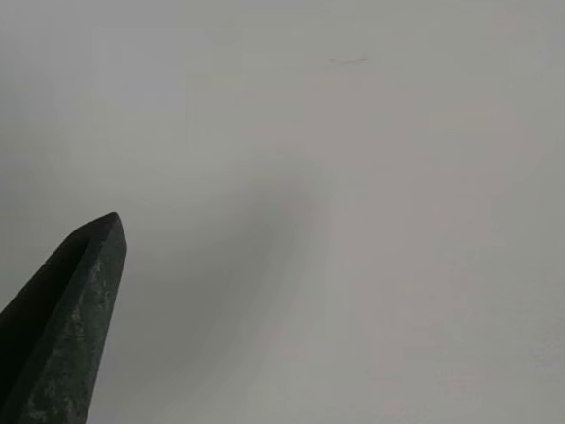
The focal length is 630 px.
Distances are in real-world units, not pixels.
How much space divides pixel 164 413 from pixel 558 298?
15.7cm

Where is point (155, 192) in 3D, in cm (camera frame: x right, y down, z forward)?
(-5.0, -0.7, 25.1)

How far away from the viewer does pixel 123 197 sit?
25.0 cm

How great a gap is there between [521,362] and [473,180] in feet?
0.24

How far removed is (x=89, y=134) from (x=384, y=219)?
122 millimetres

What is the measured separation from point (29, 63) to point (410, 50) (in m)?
0.16

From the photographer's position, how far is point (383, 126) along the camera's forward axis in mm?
254

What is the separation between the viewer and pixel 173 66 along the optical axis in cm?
26.2

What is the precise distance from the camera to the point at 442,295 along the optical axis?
0.24 metres

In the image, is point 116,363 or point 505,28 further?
point 505,28

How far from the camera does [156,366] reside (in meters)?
0.24

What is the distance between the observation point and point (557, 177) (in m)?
0.25

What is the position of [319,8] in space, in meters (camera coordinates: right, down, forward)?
(0.016, -0.084, 0.266)

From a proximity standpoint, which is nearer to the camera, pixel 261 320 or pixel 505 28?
pixel 261 320

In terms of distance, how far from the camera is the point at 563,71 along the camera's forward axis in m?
0.26

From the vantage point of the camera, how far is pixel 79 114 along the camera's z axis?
259 millimetres

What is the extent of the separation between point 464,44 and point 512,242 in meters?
0.08

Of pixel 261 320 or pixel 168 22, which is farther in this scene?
pixel 168 22

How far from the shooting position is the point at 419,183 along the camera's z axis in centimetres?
24.9

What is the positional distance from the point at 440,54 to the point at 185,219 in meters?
0.12

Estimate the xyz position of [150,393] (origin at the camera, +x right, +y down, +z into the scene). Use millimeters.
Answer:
(-50, 68, 234)
